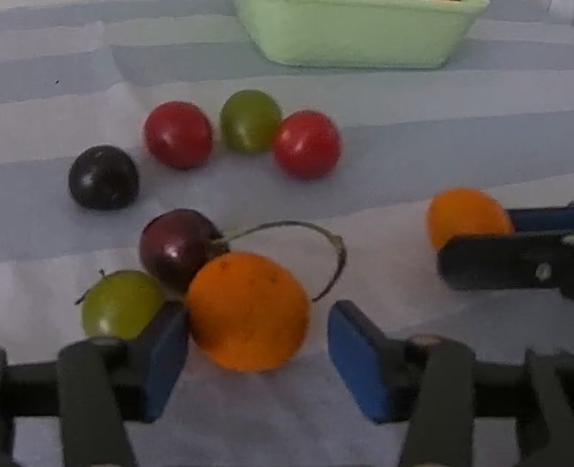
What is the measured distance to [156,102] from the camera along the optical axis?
277 millimetres

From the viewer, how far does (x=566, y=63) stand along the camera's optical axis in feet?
1.365

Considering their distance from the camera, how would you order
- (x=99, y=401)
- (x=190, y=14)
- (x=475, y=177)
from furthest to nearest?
(x=190, y=14) > (x=475, y=177) > (x=99, y=401)

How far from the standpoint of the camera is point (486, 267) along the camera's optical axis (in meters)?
0.172

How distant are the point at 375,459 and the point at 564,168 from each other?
212 mm

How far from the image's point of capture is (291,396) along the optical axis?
0.165 meters

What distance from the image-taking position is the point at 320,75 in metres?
0.325

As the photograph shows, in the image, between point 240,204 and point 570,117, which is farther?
point 570,117

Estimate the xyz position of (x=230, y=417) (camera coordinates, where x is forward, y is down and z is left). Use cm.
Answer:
(15.6, 5.5, 1.6)

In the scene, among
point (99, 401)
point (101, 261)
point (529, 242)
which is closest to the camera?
point (99, 401)

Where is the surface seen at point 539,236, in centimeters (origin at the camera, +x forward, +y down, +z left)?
(16.2, 0.2, -8.0)

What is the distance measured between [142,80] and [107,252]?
13.6 centimetres

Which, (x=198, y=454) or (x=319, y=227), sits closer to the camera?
(x=198, y=454)

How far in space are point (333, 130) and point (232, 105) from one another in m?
0.047

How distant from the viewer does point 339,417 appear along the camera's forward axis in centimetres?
16.1

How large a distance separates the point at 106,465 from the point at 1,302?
0.131 m

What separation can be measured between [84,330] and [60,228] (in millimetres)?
60

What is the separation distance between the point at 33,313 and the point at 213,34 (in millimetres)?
252

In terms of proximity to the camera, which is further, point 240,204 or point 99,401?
point 240,204

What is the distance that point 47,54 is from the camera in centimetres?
31.0

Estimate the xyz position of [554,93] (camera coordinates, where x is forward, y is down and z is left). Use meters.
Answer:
(0.361, -0.099, -0.197)

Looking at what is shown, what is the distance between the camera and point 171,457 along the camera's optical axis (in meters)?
0.144

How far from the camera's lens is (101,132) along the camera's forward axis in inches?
9.89
